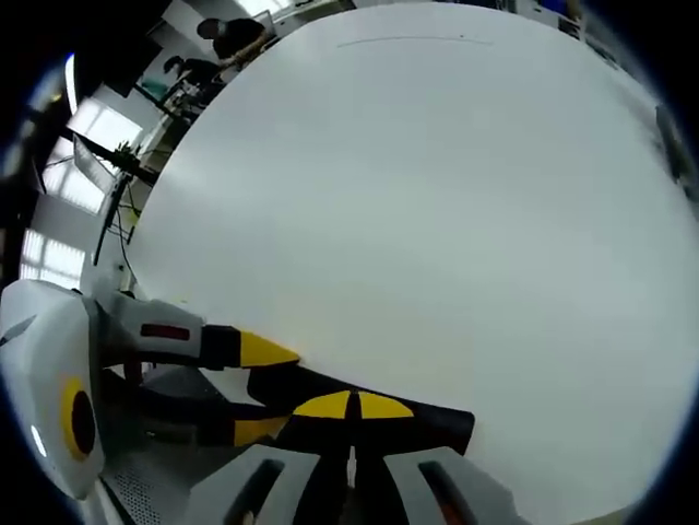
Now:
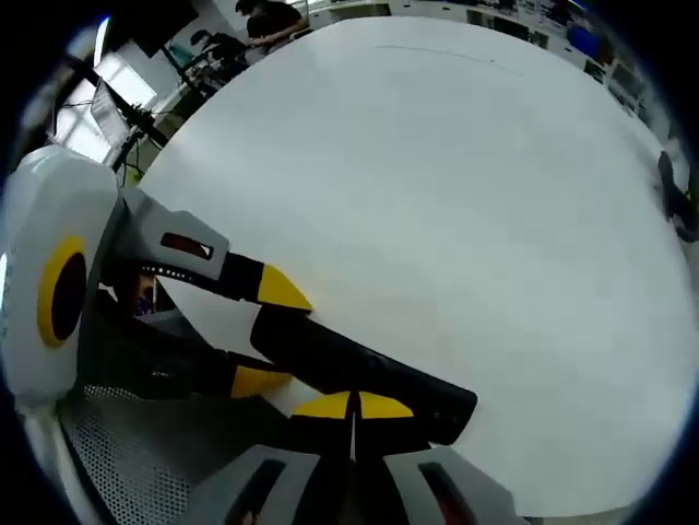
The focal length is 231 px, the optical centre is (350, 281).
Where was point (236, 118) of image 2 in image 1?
[217, 146]
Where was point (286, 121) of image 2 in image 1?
[263, 145]
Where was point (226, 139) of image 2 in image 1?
[211, 171]
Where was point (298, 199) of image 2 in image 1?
[281, 232]
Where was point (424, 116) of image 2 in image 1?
[400, 114]
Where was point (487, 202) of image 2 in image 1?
[478, 206]
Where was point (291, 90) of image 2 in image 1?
[265, 108]
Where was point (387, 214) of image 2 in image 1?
[368, 239]
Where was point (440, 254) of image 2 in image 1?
[428, 276]
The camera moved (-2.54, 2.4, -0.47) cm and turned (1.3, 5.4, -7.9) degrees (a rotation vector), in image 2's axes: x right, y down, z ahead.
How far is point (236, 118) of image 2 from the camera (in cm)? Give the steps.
Match in image 1: (217, 146)
Lens distortion: too large to triangulate
Estimated depth ≈ 28.6 cm
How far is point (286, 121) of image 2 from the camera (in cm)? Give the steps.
Match in image 1: (263, 145)
Lens distortion: too large to triangulate
Estimated depth ≈ 23.6 cm
